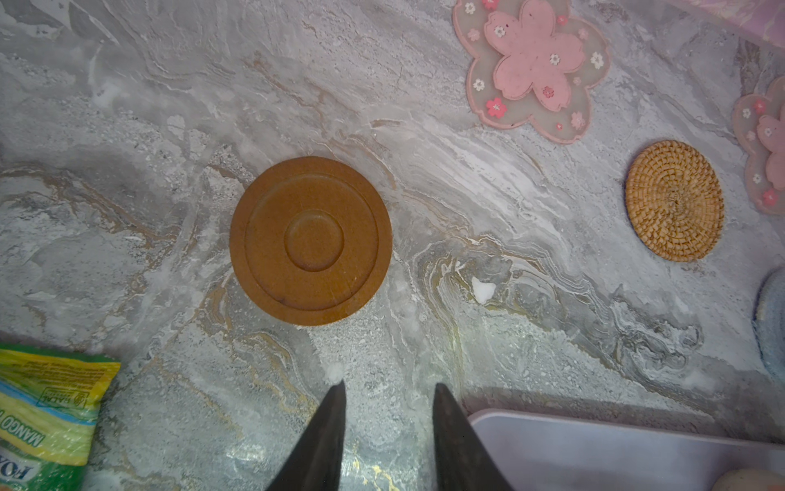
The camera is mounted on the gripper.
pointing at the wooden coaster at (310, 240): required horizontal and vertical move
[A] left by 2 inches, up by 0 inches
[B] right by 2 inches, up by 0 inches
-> [A] left by 2 inches, up by 0 inches
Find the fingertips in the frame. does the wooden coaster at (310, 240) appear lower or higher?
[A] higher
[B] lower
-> [A] higher
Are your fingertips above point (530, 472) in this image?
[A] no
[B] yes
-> [B] yes
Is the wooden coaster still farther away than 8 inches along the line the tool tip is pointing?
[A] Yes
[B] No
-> [B] No
